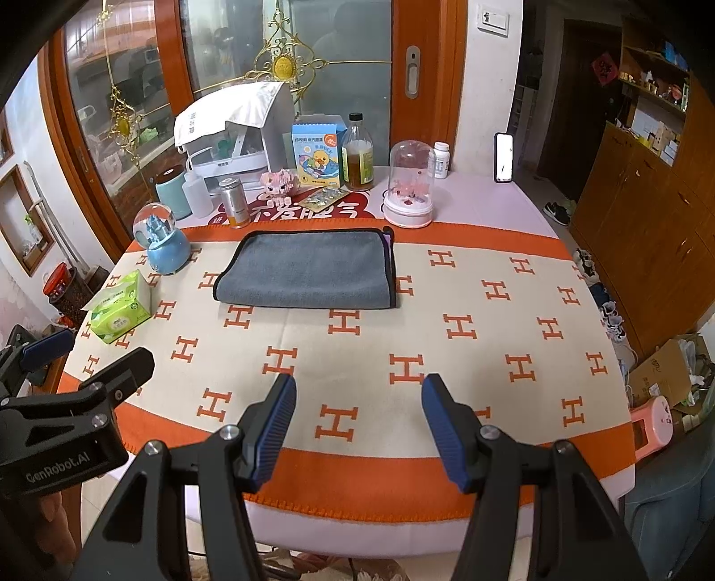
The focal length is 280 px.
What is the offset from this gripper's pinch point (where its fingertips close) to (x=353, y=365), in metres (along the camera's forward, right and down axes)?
(0.234, -0.008, 0.042)

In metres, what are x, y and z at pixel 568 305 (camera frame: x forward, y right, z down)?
(0.411, 0.401, -0.003)

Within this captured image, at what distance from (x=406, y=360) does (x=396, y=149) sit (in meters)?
0.376

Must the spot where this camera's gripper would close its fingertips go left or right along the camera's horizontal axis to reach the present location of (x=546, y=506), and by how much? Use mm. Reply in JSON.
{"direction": "right", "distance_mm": 59}

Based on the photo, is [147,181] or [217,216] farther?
[147,181]

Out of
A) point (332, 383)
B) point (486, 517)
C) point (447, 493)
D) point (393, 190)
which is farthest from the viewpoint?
point (393, 190)

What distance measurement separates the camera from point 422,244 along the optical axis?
511 mm

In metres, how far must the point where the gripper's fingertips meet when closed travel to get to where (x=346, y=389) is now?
0.225

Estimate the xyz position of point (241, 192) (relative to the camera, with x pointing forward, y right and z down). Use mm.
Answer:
(514, -252, -247)

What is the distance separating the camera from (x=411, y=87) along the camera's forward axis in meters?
0.561

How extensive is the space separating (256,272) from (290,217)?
0.187 metres

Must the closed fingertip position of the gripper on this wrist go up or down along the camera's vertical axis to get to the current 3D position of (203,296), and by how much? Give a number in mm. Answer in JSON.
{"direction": "up", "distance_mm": 56}

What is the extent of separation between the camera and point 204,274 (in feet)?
1.569

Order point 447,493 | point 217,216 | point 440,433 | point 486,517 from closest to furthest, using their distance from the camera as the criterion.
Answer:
point 486,517, point 440,433, point 447,493, point 217,216

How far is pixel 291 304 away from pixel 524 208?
652 mm

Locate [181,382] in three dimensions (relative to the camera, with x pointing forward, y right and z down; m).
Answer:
(0.342, -0.270, 0.115)

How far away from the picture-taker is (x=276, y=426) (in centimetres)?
9.4

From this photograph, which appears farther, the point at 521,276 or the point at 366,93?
the point at 366,93

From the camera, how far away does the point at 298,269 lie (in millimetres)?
463

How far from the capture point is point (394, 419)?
0.315 meters

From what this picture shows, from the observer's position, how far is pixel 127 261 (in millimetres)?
530

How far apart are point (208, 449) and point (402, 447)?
27.3 cm

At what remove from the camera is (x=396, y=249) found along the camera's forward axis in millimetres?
502

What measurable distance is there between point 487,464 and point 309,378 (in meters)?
0.304

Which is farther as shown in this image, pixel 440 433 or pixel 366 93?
pixel 366 93

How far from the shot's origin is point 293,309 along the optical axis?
42.2cm

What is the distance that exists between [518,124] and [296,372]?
360.3 centimetres
